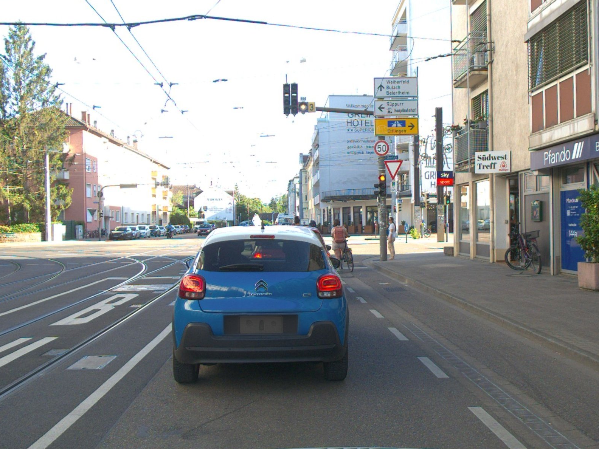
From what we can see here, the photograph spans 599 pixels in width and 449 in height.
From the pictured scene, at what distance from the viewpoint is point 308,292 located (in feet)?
18.7

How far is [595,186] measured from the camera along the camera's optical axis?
11732 mm

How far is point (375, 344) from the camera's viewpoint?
783cm

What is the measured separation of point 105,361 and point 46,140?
57880 mm

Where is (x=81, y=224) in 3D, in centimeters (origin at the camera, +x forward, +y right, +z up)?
(6837, -2394, 3)

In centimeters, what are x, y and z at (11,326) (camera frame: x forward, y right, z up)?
(941, -432, -147)

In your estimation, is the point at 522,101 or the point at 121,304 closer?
the point at 121,304

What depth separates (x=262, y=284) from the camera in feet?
18.2

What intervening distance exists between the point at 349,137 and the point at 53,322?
216 feet

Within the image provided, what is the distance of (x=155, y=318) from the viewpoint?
33.0 ft

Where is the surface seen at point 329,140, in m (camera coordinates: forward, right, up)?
(73.91, 3.71, 9.69)

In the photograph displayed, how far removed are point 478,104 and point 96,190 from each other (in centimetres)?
6164

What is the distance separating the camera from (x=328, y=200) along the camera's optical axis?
72.1 metres

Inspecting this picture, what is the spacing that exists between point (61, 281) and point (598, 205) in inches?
527

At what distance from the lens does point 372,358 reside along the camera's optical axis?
7115 mm

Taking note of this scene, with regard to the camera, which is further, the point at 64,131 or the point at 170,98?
the point at 64,131

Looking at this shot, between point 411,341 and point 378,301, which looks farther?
point 378,301

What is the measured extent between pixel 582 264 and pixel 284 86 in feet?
45.8

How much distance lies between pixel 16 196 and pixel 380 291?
168 feet

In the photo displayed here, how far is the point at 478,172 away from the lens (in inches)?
696

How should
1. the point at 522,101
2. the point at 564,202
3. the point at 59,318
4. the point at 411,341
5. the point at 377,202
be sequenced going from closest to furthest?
1. the point at 411,341
2. the point at 59,318
3. the point at 564,202
4. the point at 522,101
5. the point at 377,202

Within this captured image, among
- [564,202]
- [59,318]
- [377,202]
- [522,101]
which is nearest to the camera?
[59,318]

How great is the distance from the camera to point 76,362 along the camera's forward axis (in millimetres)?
6989
